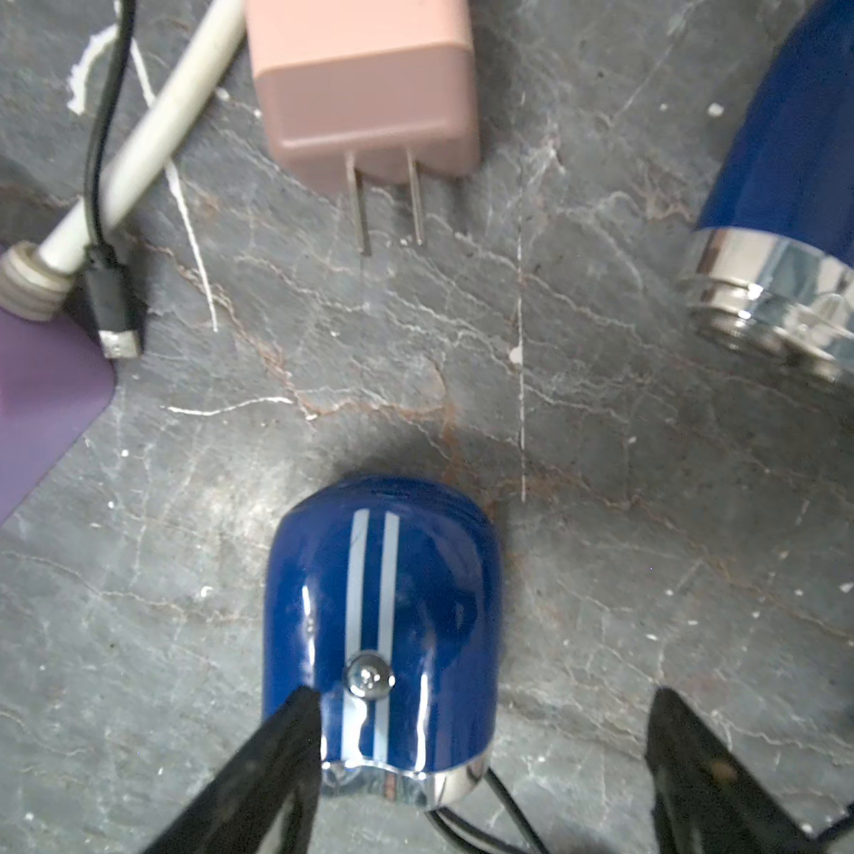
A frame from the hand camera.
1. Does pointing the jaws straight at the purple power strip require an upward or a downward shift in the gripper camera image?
up
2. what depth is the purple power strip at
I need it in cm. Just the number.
9.9
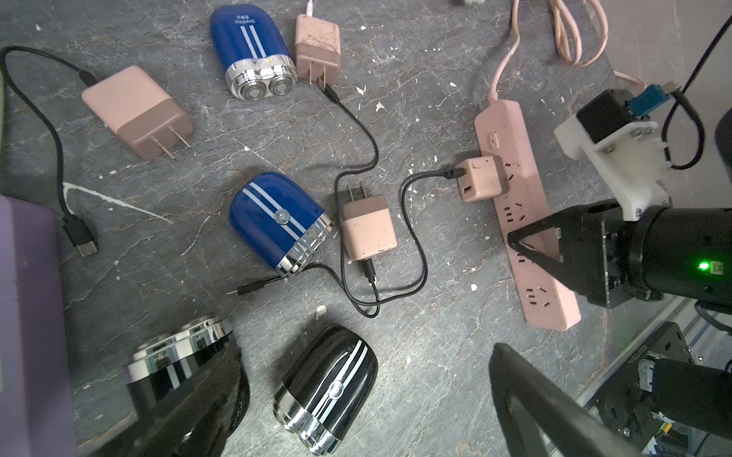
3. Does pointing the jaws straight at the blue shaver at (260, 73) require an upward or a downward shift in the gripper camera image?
up
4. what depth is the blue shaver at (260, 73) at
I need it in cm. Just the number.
20.1
